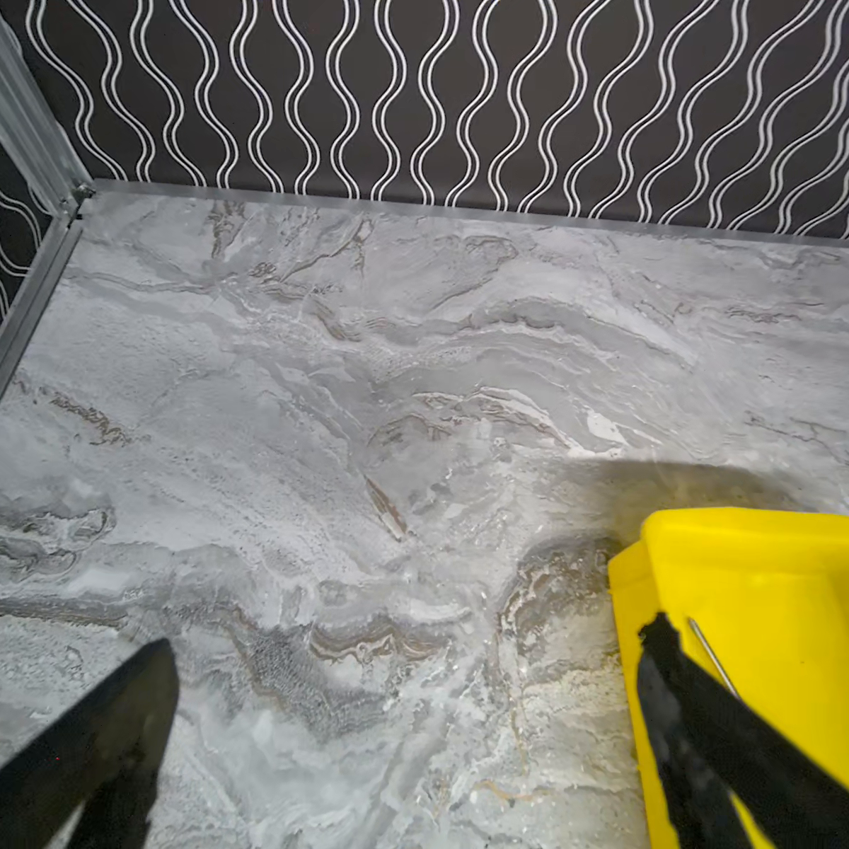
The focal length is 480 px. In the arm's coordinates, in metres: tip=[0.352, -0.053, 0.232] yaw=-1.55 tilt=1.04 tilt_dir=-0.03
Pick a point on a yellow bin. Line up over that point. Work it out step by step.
Yellow bin: at (829, 611)
Going straight down, the gripper lands at: (383, 714)
Error right in the picture: about 0.306 m
Error up in the picture: about 0.055 m
Picture right, in the arm's axes = (cos(yaw), sin(yaw)) = (cos(-1.55), sin(-1.55)) = (0.021, -1.000)
Picture up, in the arm's axes = (-sin(yaw), cos(yaw)) = (1.000, 0.021)
Move = error right * picture right + error up * picture up = 0.306 * (0.021, -1.000) + 0.055 * (1.000, 0.021) = (0.061, -0.305) m
New position = tip + move = (0.352, -0.053) + (0.061, -0.305) = (0.413, -0.358) m
Length of the move = sqrt(0.061^2 + (-0.305)^2) = 0.311 m
Lined up already (within 0.02 m)? 0.311 >= 0.02, so no
